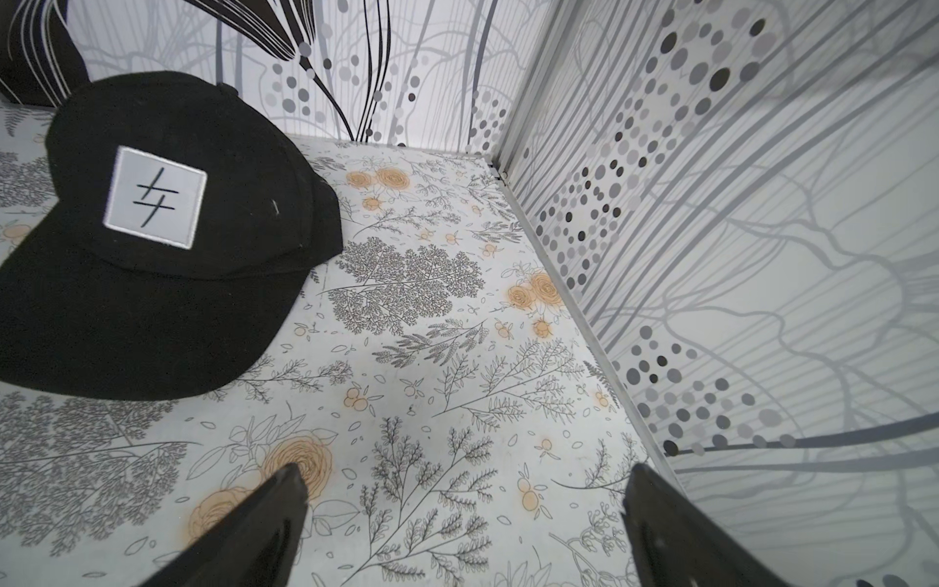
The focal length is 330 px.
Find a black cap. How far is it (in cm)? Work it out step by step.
Position in the image: (151, 284)
Endpoints: (120, 399), (230, 92)
Span in the image = sqrt((230 - 120)**2 + (399 - 92)**2) = 326 px
Physical span ~ 21.1 cm
Distance from the camera = focal length * physical span / span in the image = 330 * 21.1 / 326 = 21.4 cm
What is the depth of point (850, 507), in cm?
23.4
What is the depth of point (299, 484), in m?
0.092
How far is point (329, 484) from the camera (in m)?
0.208
